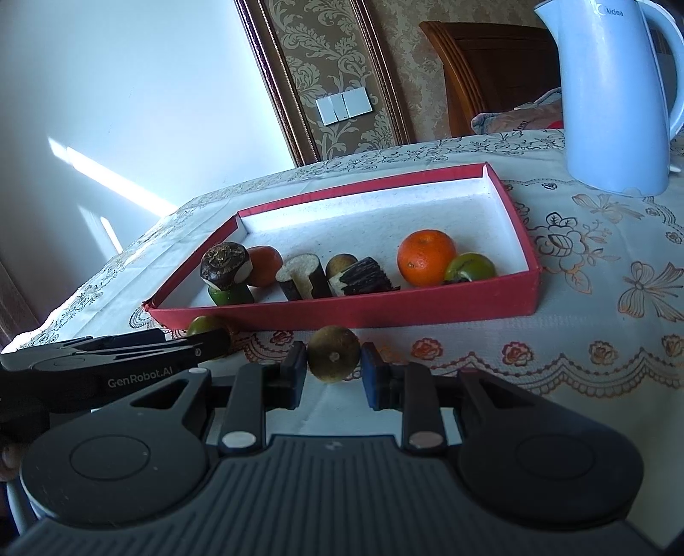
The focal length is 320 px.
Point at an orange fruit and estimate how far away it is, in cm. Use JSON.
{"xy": [267, 261], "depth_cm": 27.6}
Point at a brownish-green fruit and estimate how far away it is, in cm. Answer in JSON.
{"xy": [333, 350], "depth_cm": 13.4}
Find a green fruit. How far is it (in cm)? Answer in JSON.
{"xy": [469, 267], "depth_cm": 17.3}
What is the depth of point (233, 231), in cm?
39.6
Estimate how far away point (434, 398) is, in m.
0.072
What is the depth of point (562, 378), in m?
0.123
